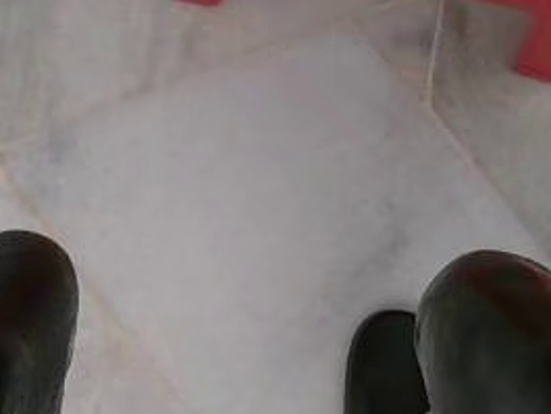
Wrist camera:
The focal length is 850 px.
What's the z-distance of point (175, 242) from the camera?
Approximately 25.9 in
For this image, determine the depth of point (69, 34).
Approximately 26.6 in
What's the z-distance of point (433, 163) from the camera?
Approximately 26.3 in
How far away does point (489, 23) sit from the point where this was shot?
Approximately 26.7 in
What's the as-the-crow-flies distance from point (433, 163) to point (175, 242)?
Approximately 8.2 in
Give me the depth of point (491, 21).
Approximately 26.7 in
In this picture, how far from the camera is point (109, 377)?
Approximately 25.5 in
